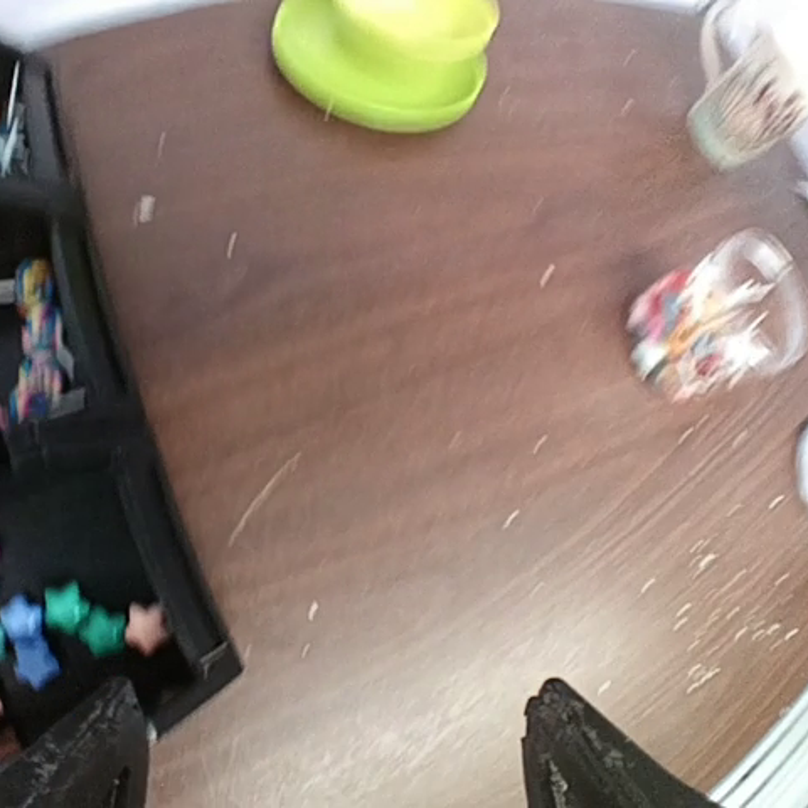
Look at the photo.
The matt black plastic tray near (x=76, y=509) lies at roughly 256 mm from the camera.
The lateral offset of the matt black plastic tray near (x=76, y=509) from the gripper fingertips is 125 mm to the left.
